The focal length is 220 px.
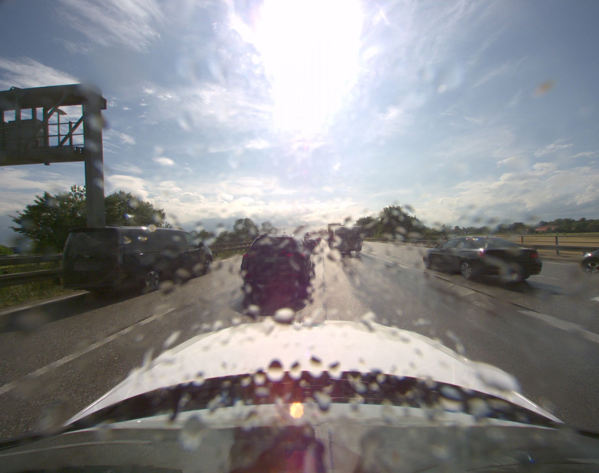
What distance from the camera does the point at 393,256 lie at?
15750 millimetres

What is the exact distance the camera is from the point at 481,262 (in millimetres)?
6731

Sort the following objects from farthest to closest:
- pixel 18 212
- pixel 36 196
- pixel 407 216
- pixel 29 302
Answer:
pixel 407 216, pixel 36 196, pixel 18 212, pixel 29 302

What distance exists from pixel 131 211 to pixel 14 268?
33.6 metres

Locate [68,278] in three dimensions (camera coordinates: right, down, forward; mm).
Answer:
(-5765, 1053, 5493)

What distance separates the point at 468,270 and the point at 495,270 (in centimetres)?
91

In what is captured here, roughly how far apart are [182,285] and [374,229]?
73747 mm

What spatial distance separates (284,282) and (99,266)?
4.55 metres

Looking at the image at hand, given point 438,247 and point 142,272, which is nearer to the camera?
point 142,272

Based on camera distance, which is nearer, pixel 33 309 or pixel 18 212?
pixel 33 309

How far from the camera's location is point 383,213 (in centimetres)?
5772

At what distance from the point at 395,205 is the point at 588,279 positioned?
53625 mm

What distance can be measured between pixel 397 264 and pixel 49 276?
1336 cm

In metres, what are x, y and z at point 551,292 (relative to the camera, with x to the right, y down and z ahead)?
(6.14, 1.41, 5.55)

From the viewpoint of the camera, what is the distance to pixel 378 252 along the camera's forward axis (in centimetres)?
2008

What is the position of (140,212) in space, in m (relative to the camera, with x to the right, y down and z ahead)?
(-26.80, -3.66, 36.87)

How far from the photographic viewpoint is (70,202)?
29.9 m

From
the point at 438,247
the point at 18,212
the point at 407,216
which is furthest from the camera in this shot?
the point at 407,216

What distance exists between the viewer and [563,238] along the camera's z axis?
13.6 m

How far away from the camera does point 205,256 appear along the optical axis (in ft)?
31.6

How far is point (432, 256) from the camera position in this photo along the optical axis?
31.7 ft

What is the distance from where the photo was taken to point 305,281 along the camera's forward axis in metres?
5.55

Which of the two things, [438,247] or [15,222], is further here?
[15,222]
